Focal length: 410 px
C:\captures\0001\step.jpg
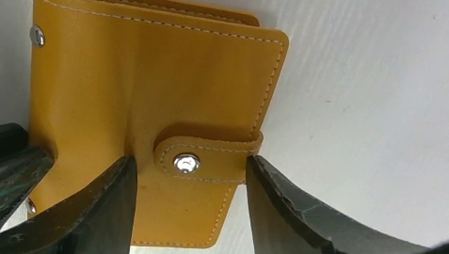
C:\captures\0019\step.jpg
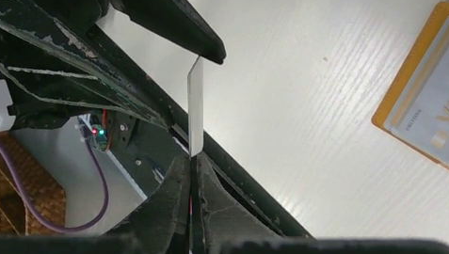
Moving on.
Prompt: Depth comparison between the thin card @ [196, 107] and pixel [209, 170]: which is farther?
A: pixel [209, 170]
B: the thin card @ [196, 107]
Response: B

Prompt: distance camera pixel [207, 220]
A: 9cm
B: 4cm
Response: A

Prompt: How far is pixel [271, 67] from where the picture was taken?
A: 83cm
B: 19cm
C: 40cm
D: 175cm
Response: C

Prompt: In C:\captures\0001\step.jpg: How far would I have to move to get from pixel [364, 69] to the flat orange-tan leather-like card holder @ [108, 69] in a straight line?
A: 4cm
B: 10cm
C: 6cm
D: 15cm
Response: B

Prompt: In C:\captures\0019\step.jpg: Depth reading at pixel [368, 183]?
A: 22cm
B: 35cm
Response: B

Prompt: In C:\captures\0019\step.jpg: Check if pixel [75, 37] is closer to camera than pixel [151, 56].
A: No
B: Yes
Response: B

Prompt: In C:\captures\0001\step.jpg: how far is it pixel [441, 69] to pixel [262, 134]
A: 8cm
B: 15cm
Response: A

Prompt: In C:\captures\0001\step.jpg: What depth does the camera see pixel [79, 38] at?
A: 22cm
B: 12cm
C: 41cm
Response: B

